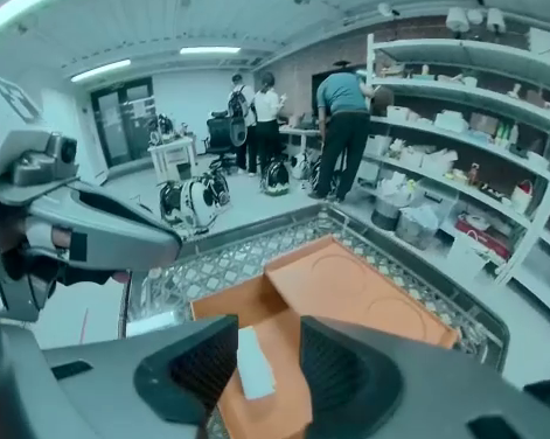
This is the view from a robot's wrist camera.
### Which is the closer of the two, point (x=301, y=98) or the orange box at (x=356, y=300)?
orange box at (x=356, y=300)

